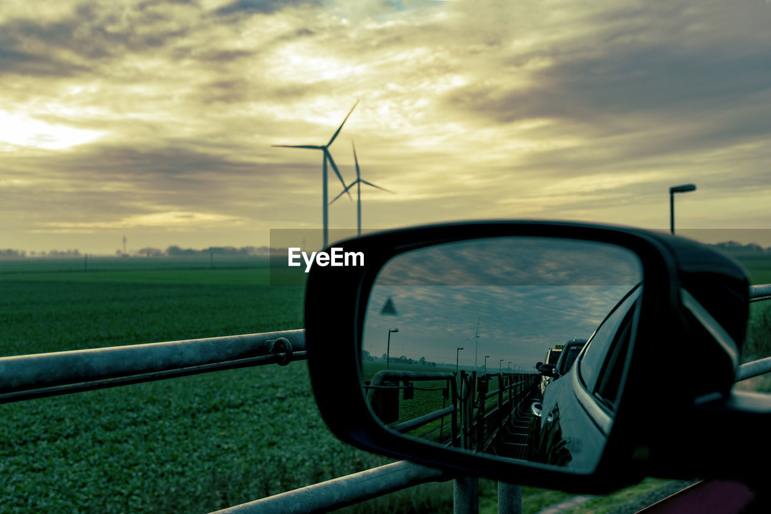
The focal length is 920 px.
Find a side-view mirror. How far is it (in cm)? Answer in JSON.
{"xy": [514, 333], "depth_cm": 52.8}
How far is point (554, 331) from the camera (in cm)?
51.4
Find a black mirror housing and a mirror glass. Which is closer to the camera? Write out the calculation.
Black mirror housing: at (657, 335), depth ≈ 42.7 cm
Mirror glass: at (502, 343), depth ≈ 53.2 cm
Depths: 42.7 < 53.2
Closer to the camera: black mirror housing
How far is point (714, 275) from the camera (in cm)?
43.5
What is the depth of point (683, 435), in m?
0.41
